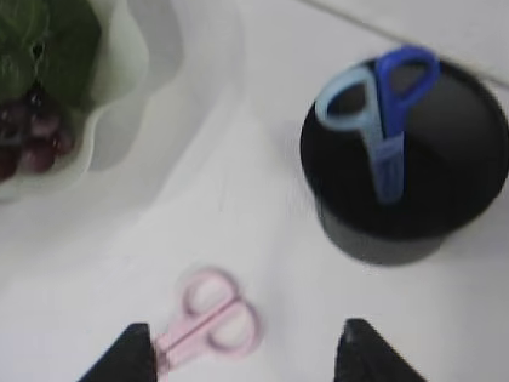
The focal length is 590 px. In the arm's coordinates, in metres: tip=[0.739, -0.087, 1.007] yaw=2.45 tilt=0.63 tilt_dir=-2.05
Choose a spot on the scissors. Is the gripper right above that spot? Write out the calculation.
Scissors: at (379, 121)
Spot straight below the gripper: (294, 330)
Gap right in the picture ≈ 0.043 m
Gap up in the picture ≈ 0.089 m
Picture right, in the arm's axes = (cos(yaw), sin(yaw)) = (cos(2.45), sin(2.45)) = (-0.770, 0.638)
Picture up, in the arm's axes = (-sin(yaw), cos(yaw)) = (-0.638, -0.770)
Move = gap right * picture right + gap up * picture up = 0.043 * (-0.770, 0.638) + 0.089 * (-0.638, -0.770) = (-0.090, -0.041) m
Target = tip + move = (0.739, -0.087) + (-0.090, -0.041) = (0.649, -0.128) m
Length of the move = sqrt((-0.090)^2 + (-0.041)^2) = 0.099 m
Lined up (within 0.02 m)? 0.099 >= 0.02, so no
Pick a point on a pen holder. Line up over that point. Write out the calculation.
Pen holder: at (457, 130)
Spot straight below the gripper: (294, 330)
Gap right in the picture ≈ 0.080 m
Gap up in the picture ≈ 0.090 m
Picture right, in the arm's axes = (cos(yaw), sin(yaw)) = (cos(2.45), sin(2.45)) = (-0.770, 0.638)
Picture up, in the arm's axes = (-sin(yaw), cos(yaw)) = (-0.638, -0.770)
Move = gap right * picture right + gap up * picture up = 0.080 * (-0.770, 0.638) + 0.090 * (-0.638, -0.770) = (-0.119, -0.018) m
Target = tip + move = (0.739, -0.087) + (-0.119, -0.018) = (0.620, -0.105) m
Length of the move = sqrt((-0.119)^2 + (-0.018)^2) = 0.120 m
Lined up already (within 0.02 m)? 0.120 >= 0.02, so no
